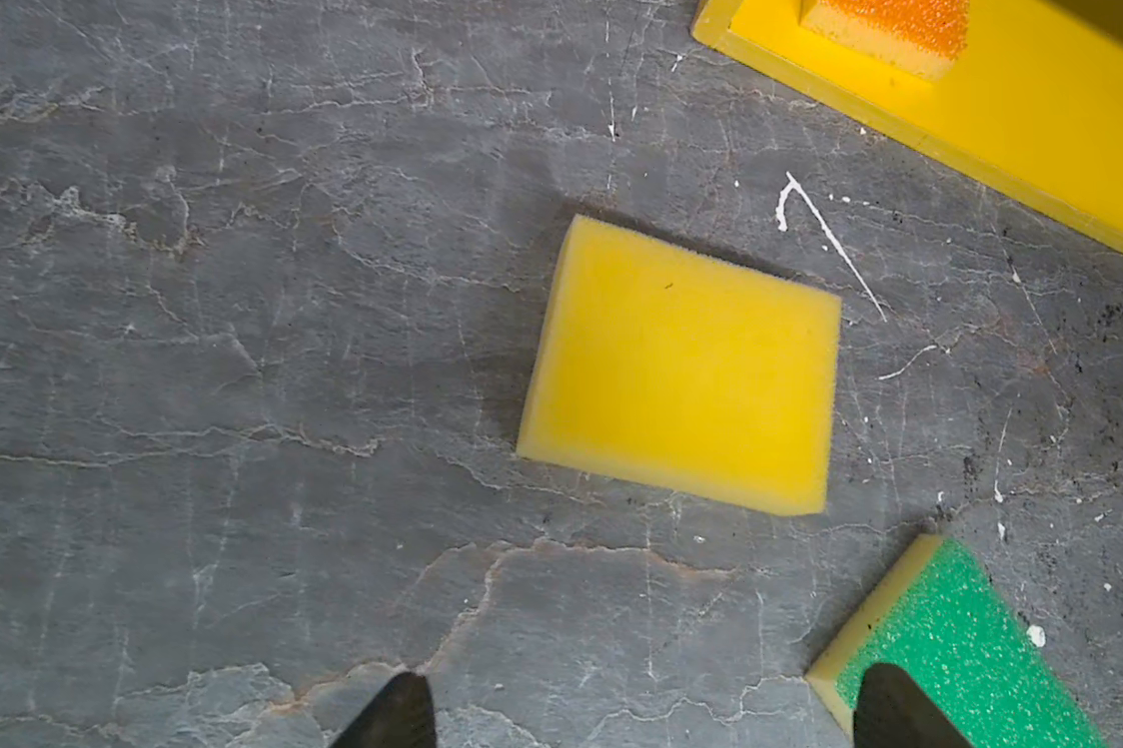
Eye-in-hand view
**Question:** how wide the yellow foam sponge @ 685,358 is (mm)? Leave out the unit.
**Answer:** 99

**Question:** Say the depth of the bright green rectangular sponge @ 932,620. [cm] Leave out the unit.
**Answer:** 22.6

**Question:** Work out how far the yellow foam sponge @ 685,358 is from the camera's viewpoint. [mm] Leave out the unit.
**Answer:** 213

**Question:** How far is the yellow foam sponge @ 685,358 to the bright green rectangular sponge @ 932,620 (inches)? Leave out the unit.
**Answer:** 4.7

